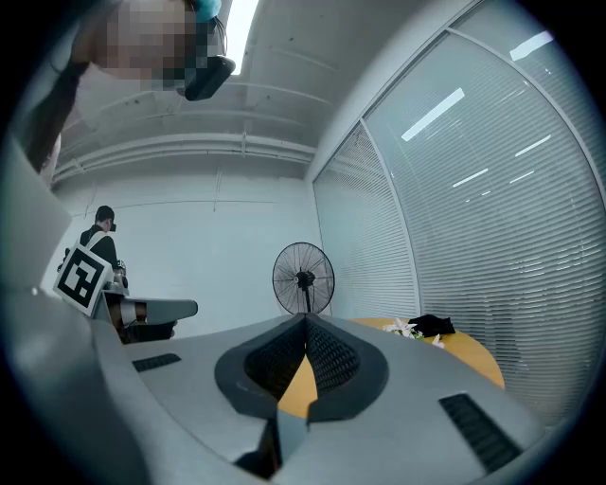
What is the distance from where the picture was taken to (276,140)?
1.684 metres

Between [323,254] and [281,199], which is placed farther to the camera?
[281,199]

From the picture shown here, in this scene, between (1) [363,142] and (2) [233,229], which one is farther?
(2) [233,229]

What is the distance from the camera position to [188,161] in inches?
70.43

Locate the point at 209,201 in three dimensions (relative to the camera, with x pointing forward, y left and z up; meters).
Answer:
(1.748, 1.340, 0.569)

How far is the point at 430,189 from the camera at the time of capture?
0.645 metres

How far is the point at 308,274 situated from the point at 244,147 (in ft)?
5.964

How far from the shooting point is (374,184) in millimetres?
1049

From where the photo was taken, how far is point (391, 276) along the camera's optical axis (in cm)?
91.5

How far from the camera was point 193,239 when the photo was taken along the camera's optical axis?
1548 mm

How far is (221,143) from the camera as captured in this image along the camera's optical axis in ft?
5.036

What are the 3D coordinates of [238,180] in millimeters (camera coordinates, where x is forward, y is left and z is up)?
(1983, 1032, 946)

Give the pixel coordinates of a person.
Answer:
(99, 241)

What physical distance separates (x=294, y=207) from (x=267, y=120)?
5.304ft

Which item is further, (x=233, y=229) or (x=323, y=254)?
(x=233, y=229)

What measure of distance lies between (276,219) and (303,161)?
1.040m

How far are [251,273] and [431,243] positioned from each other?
1769 millimetres

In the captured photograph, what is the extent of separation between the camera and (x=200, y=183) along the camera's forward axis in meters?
1.767
